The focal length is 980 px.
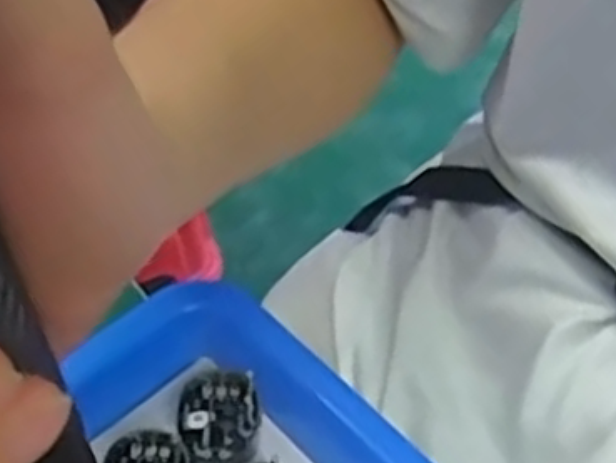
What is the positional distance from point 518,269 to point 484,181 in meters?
0.068

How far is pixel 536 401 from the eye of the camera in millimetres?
374

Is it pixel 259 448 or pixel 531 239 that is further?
pixel 531 239

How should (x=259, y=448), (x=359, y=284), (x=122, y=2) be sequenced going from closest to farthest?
(x=259, y=448) < (x=359, y=284) < (x=122, y=2)

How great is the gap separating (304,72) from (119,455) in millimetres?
127

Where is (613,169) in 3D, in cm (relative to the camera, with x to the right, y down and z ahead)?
(10.1, -2.0, 32.2)

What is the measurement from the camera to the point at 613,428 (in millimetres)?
356

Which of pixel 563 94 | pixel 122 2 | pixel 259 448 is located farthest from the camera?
pixel 122 2

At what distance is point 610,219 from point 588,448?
8.8cm

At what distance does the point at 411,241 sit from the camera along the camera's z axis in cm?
45.4

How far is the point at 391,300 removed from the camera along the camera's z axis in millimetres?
433

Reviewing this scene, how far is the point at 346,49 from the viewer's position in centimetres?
33.7

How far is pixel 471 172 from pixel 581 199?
125 mm

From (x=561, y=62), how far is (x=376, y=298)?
6.34 inches

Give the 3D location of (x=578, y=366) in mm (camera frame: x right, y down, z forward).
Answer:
(102, 51, 371)

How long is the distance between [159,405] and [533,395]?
15.0 cm

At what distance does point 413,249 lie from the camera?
1.460 ft

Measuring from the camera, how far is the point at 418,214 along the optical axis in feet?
1.543

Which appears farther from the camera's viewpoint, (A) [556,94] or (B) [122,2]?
(B) [122,2]

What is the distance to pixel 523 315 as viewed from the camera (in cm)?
38.9

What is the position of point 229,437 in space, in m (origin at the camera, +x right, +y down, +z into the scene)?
(-0.023, 0.059, 0.287)

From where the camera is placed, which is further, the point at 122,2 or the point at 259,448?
the point at 122,2

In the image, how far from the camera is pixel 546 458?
1.199ft
